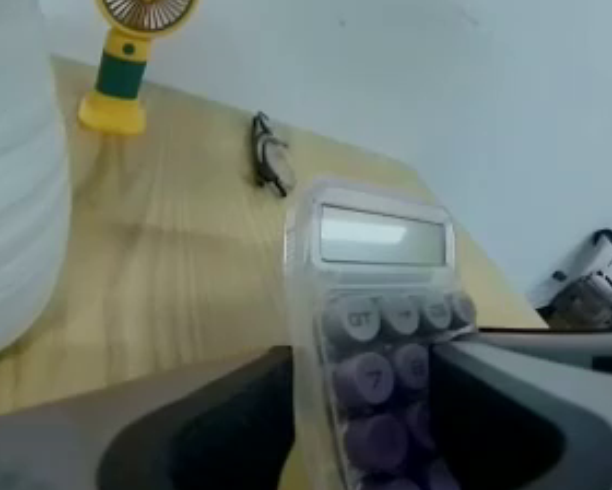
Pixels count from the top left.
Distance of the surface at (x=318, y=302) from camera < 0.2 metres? yes
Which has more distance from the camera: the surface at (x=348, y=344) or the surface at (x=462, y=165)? surface at (x=462, y=165)
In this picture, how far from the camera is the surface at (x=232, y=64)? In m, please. 0.328
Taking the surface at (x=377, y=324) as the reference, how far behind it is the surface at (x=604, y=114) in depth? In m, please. 0.496
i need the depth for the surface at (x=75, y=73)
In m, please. 0.259
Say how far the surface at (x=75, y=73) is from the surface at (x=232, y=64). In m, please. 0.162
